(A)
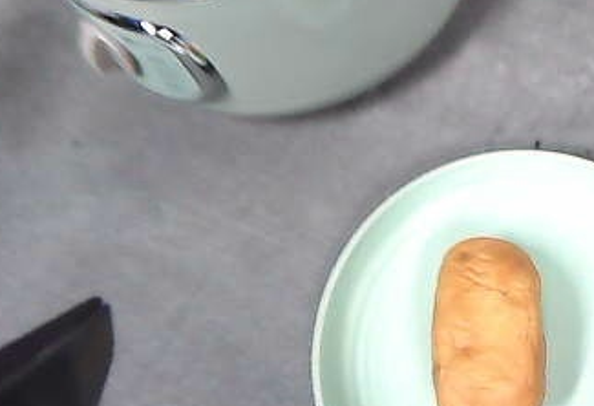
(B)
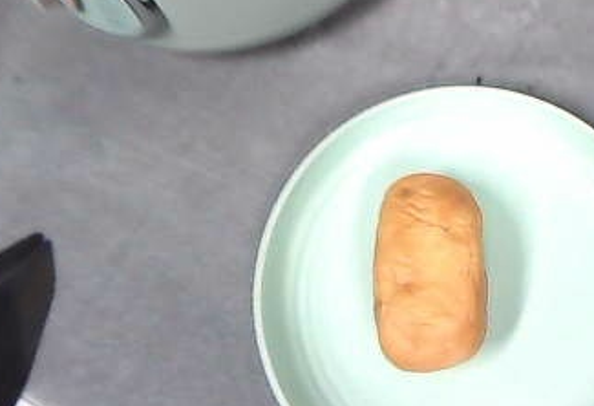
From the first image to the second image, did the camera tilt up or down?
down
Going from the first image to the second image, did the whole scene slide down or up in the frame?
up
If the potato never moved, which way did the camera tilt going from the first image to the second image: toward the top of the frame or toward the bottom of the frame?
toward the bottom of the frame
